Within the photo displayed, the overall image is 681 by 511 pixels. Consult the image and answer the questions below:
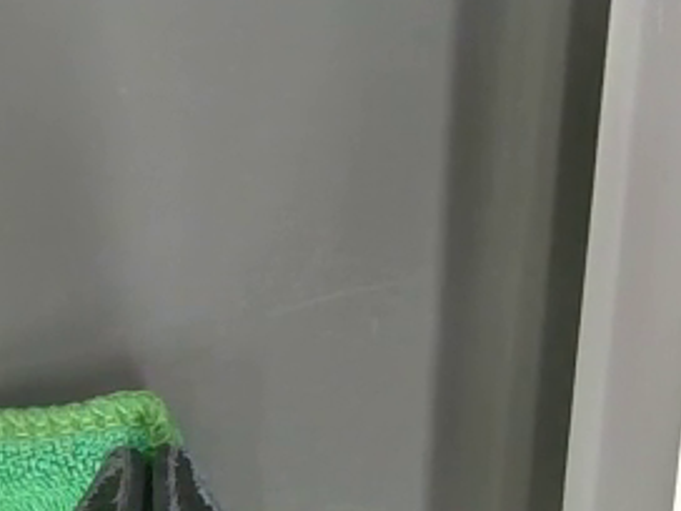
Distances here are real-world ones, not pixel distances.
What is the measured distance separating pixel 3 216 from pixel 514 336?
0.088 m

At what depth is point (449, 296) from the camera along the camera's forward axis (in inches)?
6.69

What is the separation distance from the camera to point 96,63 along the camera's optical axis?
0.150m

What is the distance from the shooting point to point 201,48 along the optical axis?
6.07 inches

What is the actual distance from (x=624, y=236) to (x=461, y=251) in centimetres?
2.6

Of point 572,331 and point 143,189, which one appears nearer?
point 143,189

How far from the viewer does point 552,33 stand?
0.168m

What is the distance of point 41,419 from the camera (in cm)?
15.2

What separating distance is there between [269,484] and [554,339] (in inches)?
2.15

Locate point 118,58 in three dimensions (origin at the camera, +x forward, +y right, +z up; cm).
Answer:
(15.1, -3.4, 3.0)

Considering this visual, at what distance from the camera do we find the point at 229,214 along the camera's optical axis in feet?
0.520

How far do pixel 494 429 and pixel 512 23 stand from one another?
2.66 inches

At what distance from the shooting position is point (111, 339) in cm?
15.6

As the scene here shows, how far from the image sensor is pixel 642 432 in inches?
5.83

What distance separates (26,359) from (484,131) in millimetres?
83

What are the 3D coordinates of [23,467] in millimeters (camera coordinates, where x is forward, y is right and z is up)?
(151, -51, -34)

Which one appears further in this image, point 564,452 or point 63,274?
point 564,452

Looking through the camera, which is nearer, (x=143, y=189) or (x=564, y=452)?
(x=143, y=189)

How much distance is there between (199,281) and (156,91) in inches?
1.22

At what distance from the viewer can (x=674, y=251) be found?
143 millimetres

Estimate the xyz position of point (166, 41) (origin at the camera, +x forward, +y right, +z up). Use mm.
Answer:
(153, -27, 33)
